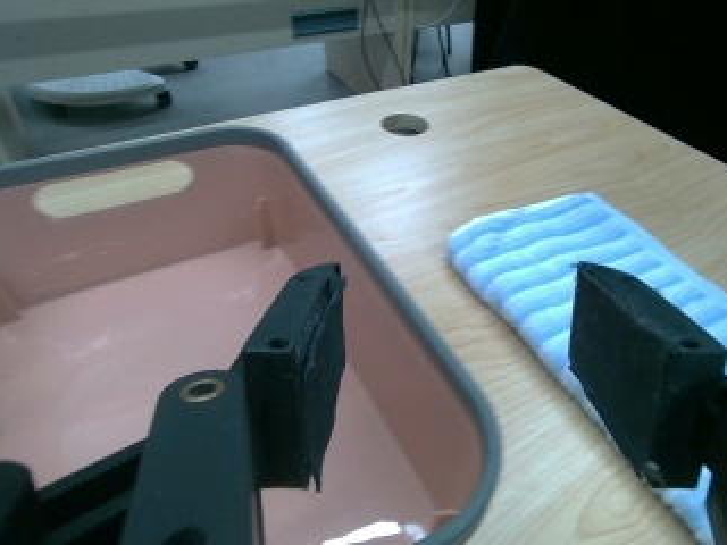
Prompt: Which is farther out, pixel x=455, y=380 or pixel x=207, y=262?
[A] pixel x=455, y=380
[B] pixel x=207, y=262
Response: [B]

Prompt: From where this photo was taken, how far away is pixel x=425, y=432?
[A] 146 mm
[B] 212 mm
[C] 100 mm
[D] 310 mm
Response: [B]

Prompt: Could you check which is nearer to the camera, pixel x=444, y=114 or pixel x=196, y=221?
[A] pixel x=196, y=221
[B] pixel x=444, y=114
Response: [A]

